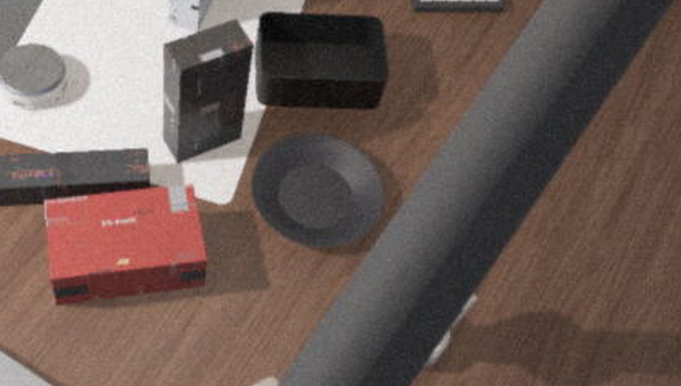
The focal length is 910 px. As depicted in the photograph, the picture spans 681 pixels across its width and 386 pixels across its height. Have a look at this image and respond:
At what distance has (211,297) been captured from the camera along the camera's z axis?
1.019m

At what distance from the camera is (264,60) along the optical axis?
3.956ft

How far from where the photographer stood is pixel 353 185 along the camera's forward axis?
112.3 centimetres

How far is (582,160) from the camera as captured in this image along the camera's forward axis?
1.209 metres

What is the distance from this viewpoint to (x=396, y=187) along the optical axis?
3.738 ft

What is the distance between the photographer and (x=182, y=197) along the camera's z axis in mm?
1004

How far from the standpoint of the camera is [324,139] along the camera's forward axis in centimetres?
113.5

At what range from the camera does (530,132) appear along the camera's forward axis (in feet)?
1.166
